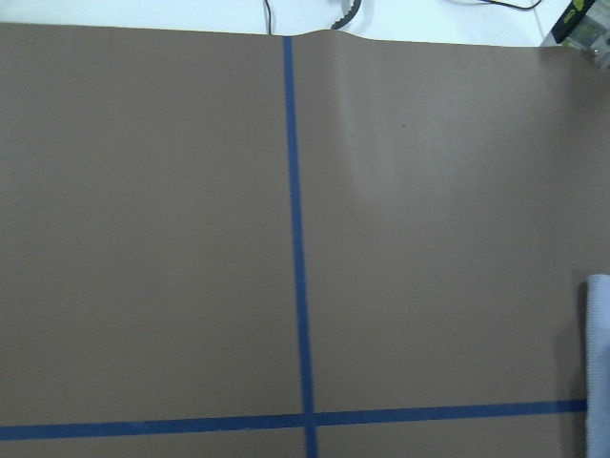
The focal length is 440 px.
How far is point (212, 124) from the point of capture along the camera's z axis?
451 millimetres

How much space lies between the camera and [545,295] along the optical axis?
41.9cm

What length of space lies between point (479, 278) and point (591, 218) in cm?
14.6

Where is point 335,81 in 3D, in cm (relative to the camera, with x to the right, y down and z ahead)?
(3.2, -16.4, 48.6)

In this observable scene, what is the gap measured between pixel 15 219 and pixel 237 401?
0.837ft

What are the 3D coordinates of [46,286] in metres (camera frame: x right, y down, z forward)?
(-0.221, 0.047, 0.378)

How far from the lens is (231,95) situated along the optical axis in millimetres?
465

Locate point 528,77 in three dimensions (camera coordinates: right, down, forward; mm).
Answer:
(259, -178, 513)

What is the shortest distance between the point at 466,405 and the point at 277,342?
169mm

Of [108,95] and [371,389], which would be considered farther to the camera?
[108,95]

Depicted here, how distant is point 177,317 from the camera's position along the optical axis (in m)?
0.38

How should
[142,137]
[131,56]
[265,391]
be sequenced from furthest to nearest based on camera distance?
1. [131,56]
2. [142,137]
3. [265,391]

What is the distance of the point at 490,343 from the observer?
397 millimetres

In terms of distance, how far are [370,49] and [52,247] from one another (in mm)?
389

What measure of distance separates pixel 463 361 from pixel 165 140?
0.35 metres

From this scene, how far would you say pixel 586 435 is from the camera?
0.38 metres

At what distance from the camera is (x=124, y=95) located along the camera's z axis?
0.45 m

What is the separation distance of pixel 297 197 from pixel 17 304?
0.26 metres

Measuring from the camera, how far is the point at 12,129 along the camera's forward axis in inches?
16.83

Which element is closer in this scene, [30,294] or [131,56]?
[30,294]

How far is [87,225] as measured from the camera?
1.313 feet

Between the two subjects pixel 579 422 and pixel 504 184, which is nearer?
pixel 579 422

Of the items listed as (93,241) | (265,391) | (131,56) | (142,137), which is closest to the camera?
(265,391)
